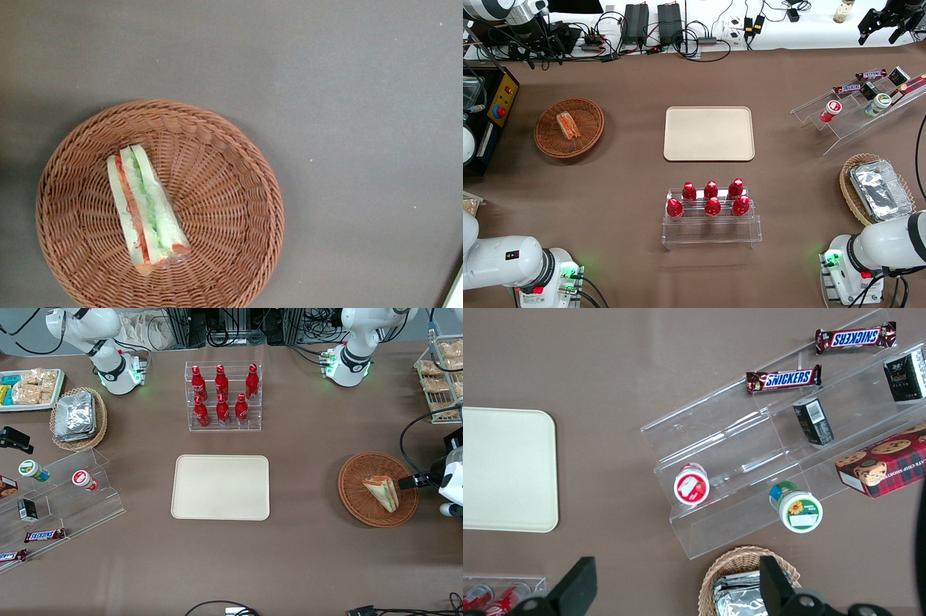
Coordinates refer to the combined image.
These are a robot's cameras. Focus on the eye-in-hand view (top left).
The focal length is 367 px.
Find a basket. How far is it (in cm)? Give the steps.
Location: (226, 277)
Opposite edges: (36, 218), (283, 218)
Size in the image = 283 - 36 = 247 px
Physical size ≈ 29.3 cm
Depth = focal length · physical size / size in the image = 367 · 29.3 / 247 = 43.5 cm
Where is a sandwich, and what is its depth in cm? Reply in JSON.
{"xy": [145, 209], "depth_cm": 39.5}
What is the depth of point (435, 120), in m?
0.44
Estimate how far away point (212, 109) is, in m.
0.45
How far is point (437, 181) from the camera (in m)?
0.46
